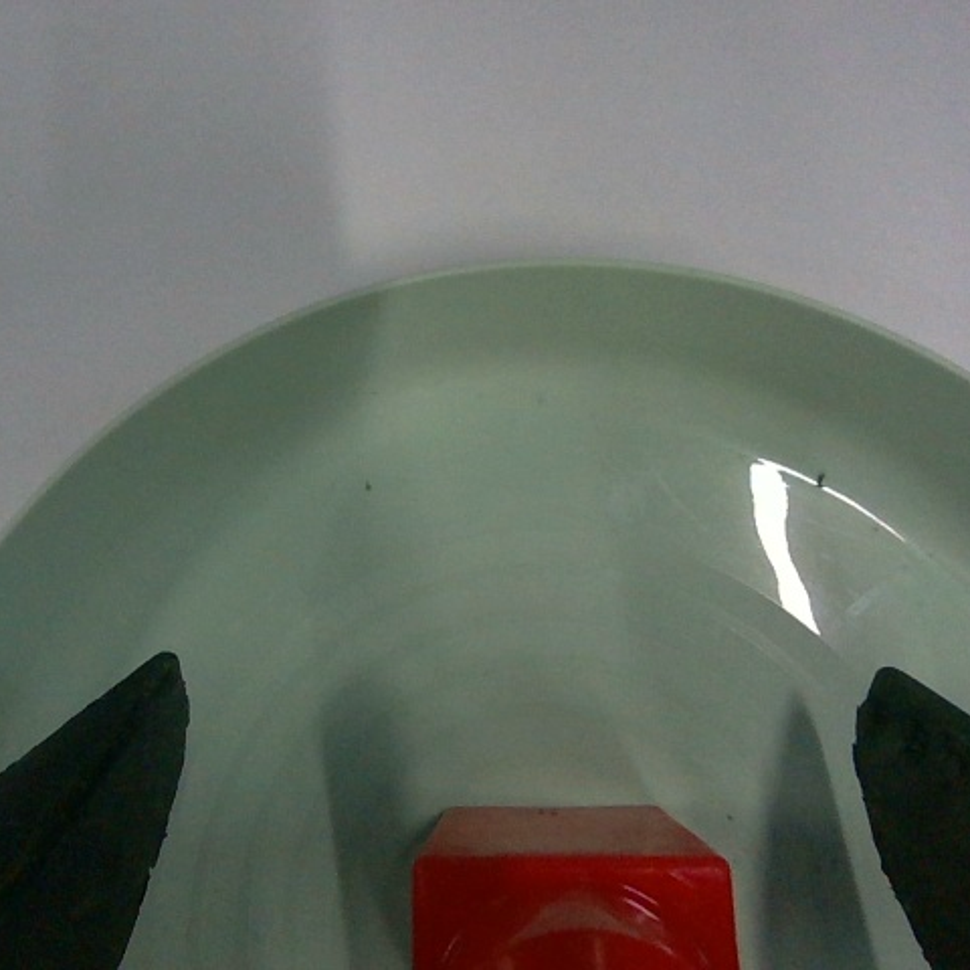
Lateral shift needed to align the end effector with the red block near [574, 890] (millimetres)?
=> 5 millimeters right
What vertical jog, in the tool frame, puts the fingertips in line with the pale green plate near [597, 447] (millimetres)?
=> 14 millimeters up
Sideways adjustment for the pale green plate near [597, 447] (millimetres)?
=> 14 millimeters right
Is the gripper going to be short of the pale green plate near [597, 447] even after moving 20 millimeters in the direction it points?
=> yes
